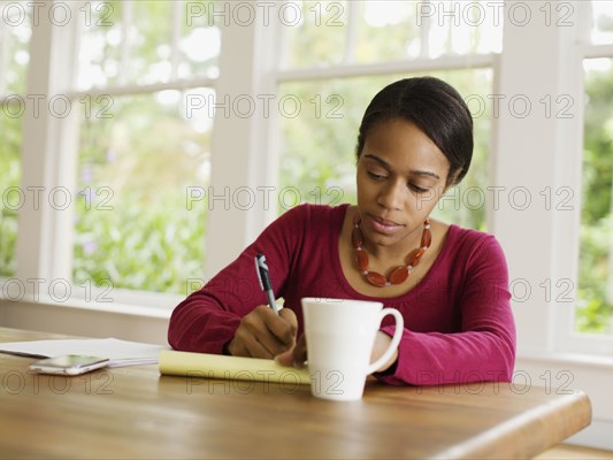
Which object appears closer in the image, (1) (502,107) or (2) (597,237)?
(1) (502,107)

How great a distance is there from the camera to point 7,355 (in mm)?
1416

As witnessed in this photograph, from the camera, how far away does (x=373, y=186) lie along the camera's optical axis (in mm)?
1709

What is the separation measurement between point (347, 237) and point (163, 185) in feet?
14.7

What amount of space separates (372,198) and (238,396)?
719 millimetres

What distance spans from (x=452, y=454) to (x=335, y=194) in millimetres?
3111

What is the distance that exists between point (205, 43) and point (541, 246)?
2457 mm

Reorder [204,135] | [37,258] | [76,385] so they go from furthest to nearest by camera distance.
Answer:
[204,135], [37,258], [76,385]

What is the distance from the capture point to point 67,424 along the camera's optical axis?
87 centimetres

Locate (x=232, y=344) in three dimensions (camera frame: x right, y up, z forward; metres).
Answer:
(-0.13, -0.20, 1.42)

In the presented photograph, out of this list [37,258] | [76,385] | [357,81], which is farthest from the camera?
[37,258]

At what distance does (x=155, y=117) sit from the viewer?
6685mm

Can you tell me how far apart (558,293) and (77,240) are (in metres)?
3.01

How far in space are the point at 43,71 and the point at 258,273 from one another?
364 centimetres

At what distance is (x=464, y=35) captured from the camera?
343 centimetres

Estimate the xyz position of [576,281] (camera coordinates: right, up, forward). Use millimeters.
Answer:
(1010, -191, 3107)

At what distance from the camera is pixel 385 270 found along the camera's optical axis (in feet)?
5.97

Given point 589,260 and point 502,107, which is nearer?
point 502,107

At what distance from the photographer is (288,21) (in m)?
3.99

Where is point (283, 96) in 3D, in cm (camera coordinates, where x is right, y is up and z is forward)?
(-11, 64, 396)

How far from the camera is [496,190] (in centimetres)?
318

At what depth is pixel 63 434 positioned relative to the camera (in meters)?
0.83

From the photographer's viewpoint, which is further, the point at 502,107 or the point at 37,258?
the point at 37,258
